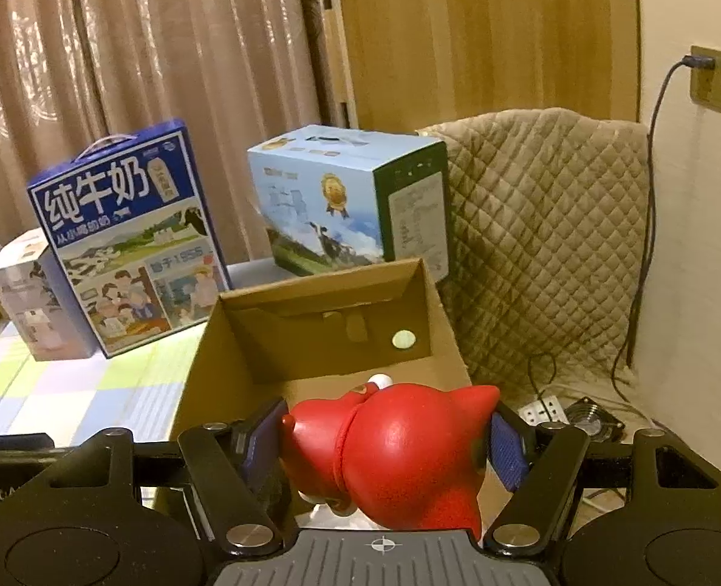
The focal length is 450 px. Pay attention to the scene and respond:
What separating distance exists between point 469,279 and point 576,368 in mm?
319

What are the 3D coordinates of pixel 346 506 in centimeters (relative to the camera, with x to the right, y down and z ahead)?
(-0.4, 5.8, 11.5)

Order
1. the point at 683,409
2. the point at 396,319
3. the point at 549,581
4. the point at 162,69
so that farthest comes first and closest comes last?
the point at 162,69 > the point at 683,409 > the point at 396,319 > the point at 549,581

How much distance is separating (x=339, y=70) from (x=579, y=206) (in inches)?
24.28

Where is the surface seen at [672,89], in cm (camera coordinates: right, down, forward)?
(50.1, -33.3, 55.5)

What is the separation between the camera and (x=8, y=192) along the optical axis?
144.2 cm

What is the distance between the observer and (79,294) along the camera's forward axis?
549 millimetres

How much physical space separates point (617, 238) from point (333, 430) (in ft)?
2.53

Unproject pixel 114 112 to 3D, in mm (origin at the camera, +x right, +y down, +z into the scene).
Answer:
(-864, -628, 1332)

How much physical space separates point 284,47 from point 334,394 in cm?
121.2

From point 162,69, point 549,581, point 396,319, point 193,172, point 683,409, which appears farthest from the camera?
point 162,69

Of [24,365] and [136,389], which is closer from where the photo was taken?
[136,389]

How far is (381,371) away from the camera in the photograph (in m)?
0.51

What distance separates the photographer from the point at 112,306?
1.898 feet

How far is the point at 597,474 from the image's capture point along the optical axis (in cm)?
8.0

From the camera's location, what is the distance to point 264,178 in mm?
649

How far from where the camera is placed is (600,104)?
0.66 m

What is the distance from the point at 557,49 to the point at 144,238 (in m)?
0.68

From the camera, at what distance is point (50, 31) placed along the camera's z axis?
1.15m

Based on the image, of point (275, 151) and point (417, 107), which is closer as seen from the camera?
point (275, 151)

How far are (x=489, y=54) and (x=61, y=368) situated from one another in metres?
0.83

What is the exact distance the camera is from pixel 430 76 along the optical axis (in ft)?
2.08

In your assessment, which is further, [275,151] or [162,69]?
[162,69]
